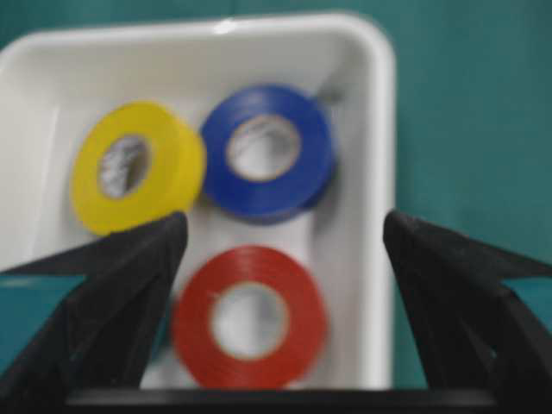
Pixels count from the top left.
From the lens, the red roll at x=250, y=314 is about 27.8 cm away.
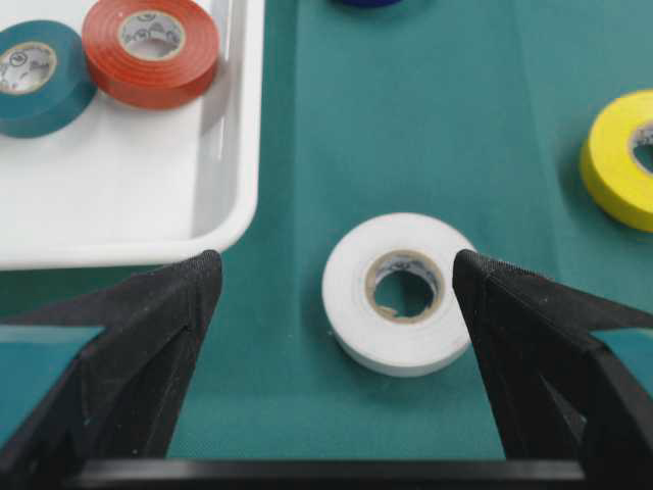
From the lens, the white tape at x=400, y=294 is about 31.7 cm away.
